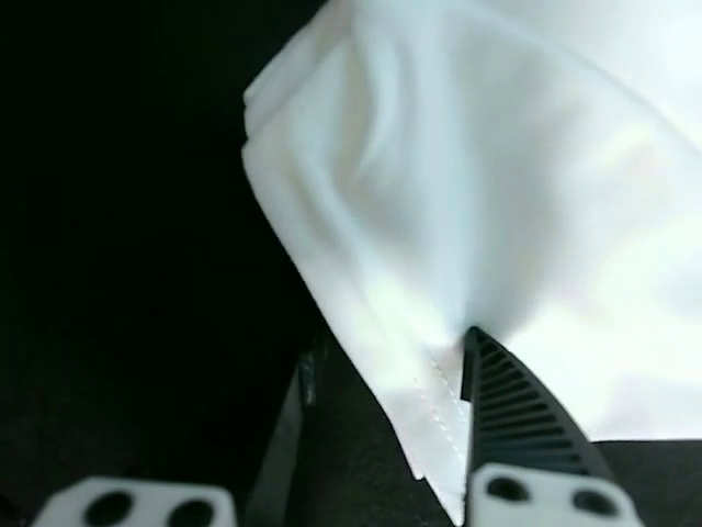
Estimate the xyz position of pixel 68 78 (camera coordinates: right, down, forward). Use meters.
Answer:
(-0.055, -0.035, 0.093)

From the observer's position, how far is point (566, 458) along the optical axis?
97mm

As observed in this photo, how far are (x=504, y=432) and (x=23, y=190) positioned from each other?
0.11 metres

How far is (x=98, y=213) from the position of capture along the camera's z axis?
10.6 centimetres

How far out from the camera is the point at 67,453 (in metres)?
0.14

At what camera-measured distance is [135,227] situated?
4.23 inches

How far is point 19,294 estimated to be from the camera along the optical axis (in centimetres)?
11.7

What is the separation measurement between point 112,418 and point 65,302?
0.04 meters

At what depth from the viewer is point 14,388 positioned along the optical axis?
0.13m

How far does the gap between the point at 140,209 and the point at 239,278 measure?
25 mm

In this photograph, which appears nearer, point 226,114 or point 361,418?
point 226,114

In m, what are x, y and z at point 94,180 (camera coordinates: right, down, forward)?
(-0.055, -0.017, 0.102)

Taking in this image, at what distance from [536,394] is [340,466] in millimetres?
61

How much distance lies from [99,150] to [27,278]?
3.9 centimetres

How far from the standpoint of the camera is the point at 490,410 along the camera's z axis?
0.11 metres

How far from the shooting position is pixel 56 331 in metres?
0.12

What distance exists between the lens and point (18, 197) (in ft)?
0.34

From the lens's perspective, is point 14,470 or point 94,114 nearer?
point 94,114

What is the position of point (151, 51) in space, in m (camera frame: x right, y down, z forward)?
(-0.038, -0.039, 0.090)

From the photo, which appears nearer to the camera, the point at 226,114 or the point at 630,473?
the point at 226,114

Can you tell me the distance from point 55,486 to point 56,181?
0.325ft
